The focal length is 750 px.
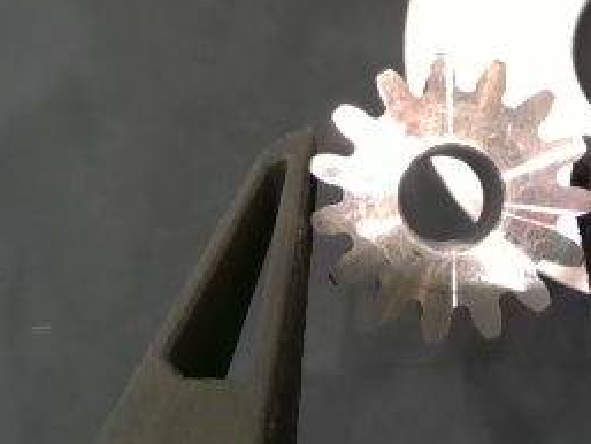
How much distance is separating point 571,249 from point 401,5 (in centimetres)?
12.5

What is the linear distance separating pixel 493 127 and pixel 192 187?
0.411 ft

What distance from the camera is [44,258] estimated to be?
0.734 feet

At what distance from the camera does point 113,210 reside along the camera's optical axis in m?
0.221

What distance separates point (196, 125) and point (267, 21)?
3.6cm

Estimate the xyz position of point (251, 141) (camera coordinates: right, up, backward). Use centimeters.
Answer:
(-1.2, 2.3, -21.6)

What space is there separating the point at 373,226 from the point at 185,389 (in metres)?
0.043

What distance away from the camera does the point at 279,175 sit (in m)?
0.109

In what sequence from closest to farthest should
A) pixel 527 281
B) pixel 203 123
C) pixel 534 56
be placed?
pixel 527 281, pixel 534 56, pixel 203 123

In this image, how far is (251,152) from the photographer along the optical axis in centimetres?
21.5

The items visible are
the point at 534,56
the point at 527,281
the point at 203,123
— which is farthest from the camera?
the point at 203,123

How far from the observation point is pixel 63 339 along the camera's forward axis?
8.74 inches

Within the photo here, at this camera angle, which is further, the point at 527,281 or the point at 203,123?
the point at 203,123

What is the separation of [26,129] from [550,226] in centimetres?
16.9

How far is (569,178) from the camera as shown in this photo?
109 mm

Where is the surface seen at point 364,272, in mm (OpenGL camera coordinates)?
(10, -7, -110)

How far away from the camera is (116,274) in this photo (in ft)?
0.723

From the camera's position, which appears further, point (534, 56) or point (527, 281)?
point (534, 56)

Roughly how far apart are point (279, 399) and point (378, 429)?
0.454 feet

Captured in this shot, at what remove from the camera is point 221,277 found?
0.091 m

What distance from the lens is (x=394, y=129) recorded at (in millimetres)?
109

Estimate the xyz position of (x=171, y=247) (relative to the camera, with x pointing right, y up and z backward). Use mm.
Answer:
(-34, -7, -218)

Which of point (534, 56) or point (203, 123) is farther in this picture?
point (203, 123)
